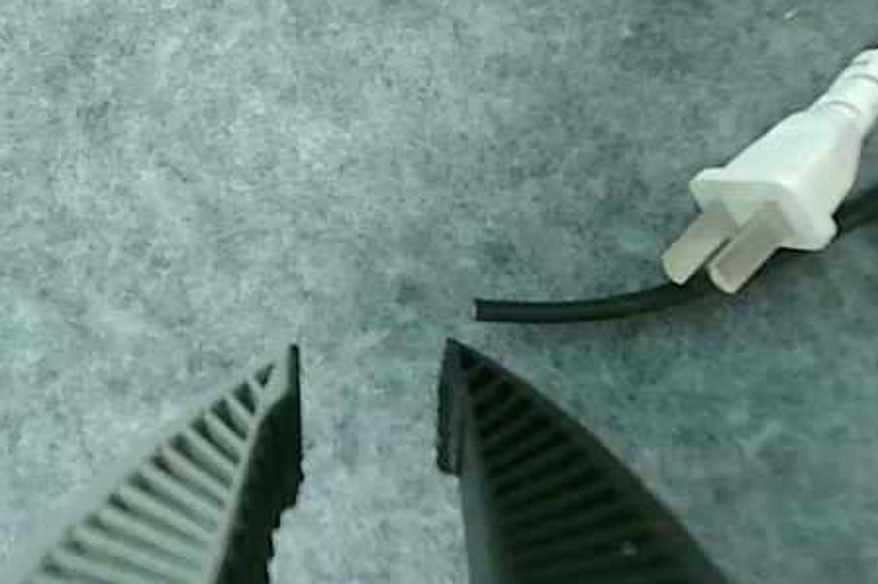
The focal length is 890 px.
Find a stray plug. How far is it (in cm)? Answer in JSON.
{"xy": [769, 179], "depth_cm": 12.6}
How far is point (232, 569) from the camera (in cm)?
8.6
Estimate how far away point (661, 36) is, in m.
0.14
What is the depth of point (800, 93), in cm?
14.3
